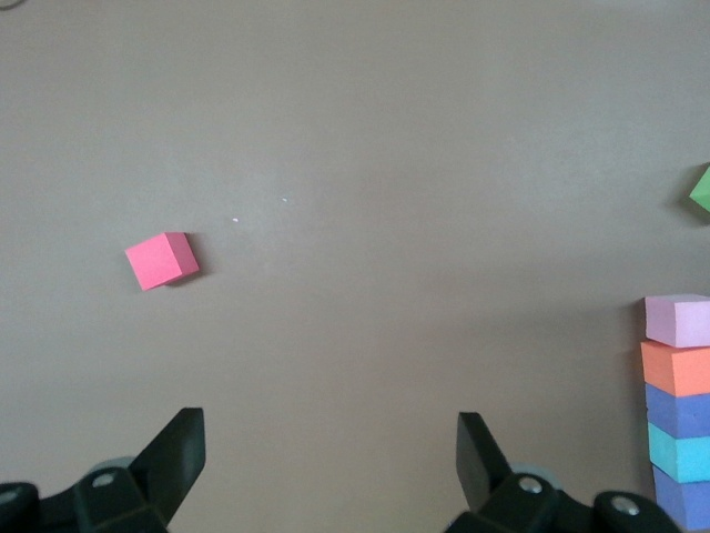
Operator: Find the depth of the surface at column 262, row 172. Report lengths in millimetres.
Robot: 609 millimetres
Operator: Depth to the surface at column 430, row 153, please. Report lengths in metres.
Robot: 0.600 metres
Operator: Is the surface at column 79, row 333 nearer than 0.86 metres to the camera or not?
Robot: Yep
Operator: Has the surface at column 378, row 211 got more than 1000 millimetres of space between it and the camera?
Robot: Nope
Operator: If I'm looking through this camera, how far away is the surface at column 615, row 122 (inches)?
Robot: 23.2 inches
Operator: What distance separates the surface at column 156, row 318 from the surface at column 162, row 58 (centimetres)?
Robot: 37.0 centimetres
